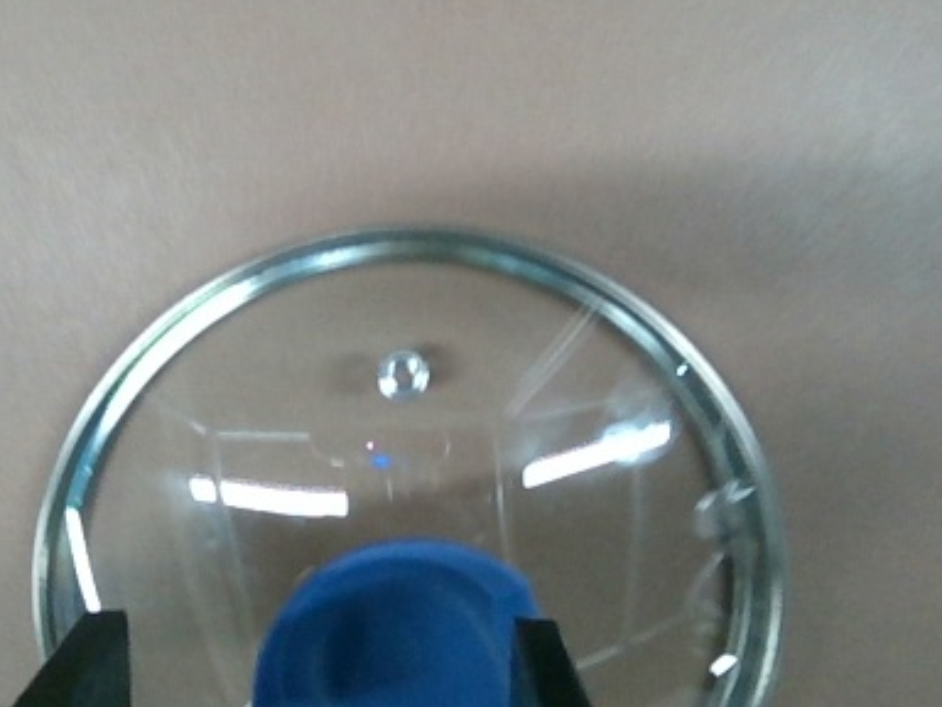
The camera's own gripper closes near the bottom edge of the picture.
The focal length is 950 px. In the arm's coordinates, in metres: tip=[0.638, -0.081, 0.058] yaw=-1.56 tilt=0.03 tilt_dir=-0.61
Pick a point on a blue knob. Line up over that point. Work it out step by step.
Blue knob: pixel (403, 693)
Where the gripper would land: (320, 674)
Gap right in the picture ≈ 0.015 m
Gap up in the picture ≈ -0.004 m
Picture right, in the arm's axes = (cos(yaw), sin(yaw)) = (cos(-1.56), sin(-1.56)) = (0.011, -1.000)
Picture up, in the arm's axes = (-sin(yaw), cos(yaw)) = (1.000, 0.011)
Move = gap right * picture right + gap up * picture up = 0.015 * (0.011, -1.000) + (-0.004) * (1.000, 0.011) = (-0.004, -0.015) m
New position = tip + move = (0.638, -0.081) + (-0.004, -0.015) = (0.634, -0.096) m
Length of the move = sqrt((-0.004)^2 + (-0.015)^2) = 0.016 m
Lined up before the move (within 0.02 m)? 0.016 < 0.02, so yes
